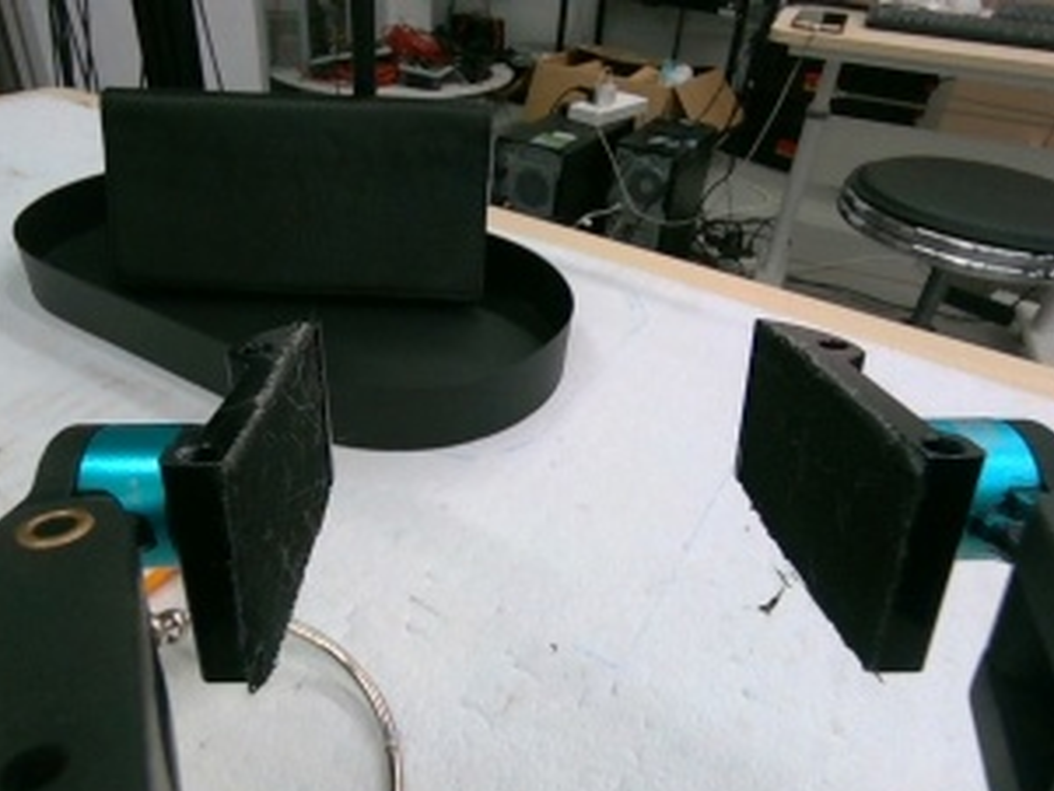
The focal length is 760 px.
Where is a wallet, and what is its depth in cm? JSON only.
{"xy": [278, 194], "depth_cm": 36.7}
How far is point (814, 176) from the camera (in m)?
1.690
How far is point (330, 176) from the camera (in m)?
0.363
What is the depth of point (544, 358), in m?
0.304
